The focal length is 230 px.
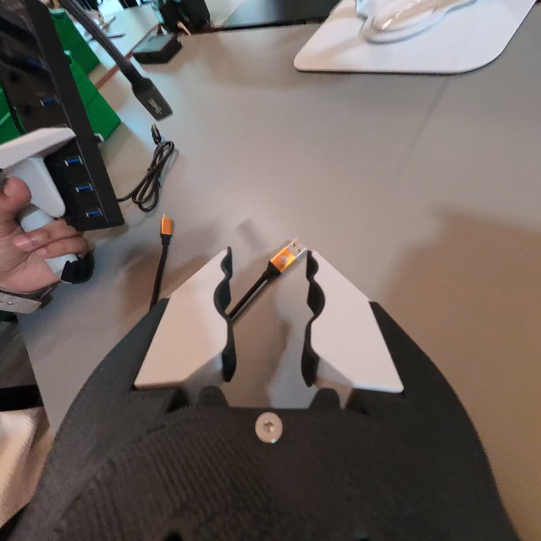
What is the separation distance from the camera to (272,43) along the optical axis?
14.17 inches

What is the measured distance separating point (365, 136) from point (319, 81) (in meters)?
0.123

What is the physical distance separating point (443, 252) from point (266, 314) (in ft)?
0.439

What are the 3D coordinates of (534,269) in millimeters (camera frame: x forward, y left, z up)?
(135, -157, 1)

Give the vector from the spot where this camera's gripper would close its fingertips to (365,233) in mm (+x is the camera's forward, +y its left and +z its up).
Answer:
(28, -75, 15)

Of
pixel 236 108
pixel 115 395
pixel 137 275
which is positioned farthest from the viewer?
pixel 236 108

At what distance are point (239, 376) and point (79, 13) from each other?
0.228 metres

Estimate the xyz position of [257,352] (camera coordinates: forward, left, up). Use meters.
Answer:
(0.172, 0.010, -0.062)

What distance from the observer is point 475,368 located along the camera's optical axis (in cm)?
12.6

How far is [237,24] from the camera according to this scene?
43.8 cm

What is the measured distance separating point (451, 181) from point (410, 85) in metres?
0.128

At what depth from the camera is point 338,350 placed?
0.235 ft

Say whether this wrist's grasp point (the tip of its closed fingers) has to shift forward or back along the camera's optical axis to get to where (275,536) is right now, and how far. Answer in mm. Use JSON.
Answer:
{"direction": "back", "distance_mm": 116}

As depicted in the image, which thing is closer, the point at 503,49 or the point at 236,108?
the point at 503,49

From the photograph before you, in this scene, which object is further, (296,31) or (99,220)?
(296,31)

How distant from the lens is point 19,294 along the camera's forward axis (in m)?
0.246

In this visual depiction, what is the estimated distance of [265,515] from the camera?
3.9cm

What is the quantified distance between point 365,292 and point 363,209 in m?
0.073

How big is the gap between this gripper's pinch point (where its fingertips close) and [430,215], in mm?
123

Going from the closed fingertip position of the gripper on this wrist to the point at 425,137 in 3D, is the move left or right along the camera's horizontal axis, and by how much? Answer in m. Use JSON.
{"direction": "right", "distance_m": 0.135}

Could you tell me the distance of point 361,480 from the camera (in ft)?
0.139

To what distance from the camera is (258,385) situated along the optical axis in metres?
0.162

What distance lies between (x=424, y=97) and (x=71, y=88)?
0.312 meters

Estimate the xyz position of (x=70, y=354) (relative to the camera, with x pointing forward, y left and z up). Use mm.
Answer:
(236, 208, -87)

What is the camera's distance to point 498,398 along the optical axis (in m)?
0.119

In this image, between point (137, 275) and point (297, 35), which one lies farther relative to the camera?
point (297, 35)

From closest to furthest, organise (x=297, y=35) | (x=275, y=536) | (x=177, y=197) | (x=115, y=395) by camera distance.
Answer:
(x=275, y=536), (x=115, y=395), (x=177, y=197), (x=297, y=35)
